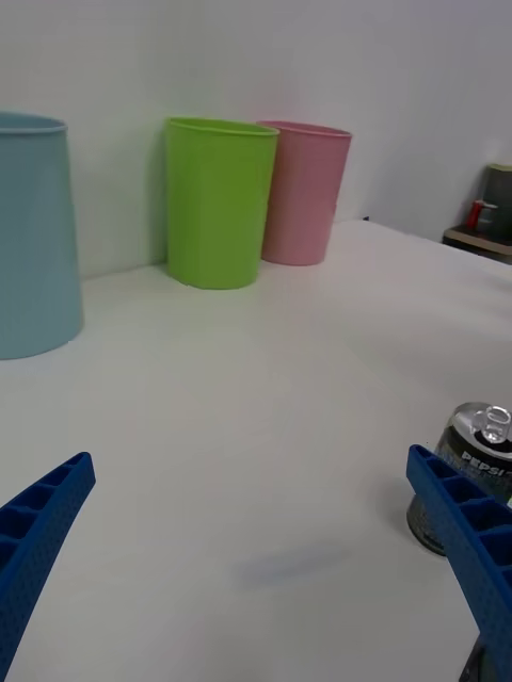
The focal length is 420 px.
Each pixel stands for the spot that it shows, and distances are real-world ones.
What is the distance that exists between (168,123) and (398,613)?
0.59 metres

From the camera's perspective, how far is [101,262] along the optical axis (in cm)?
63.5

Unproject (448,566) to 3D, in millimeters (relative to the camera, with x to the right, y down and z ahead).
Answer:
(135, 155, 288)

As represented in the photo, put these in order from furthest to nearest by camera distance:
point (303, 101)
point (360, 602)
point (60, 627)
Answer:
1. point (303, 101)
2. point (360, 602)
3. point (60, 627)

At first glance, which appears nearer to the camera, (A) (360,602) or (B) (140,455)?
(A) (360,602)

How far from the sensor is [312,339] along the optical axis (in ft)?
1.78

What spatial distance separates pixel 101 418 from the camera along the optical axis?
380 mm

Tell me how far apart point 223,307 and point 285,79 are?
441 millimetres

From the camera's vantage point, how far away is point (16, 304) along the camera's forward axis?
0.41 metres

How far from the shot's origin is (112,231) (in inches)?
24.66

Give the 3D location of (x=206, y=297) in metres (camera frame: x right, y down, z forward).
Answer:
(-0.070, -0.066, 0.613)

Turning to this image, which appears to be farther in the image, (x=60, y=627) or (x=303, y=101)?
(x=303, y=101)

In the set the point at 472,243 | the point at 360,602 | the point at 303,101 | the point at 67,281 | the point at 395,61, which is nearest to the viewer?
the point at 360,602

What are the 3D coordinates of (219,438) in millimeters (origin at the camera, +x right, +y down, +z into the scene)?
(-31, 85, 372)

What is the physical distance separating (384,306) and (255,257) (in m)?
0.21

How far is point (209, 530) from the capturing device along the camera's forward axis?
295 mm

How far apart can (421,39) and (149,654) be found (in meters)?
1.20

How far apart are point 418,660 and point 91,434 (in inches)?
11.24

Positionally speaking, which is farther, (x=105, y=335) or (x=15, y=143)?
(x=105, y=335)

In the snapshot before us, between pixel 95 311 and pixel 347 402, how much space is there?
1.113ft

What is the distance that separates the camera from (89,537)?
0.922ft

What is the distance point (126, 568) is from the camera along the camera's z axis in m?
0.27

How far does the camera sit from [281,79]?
716 mm
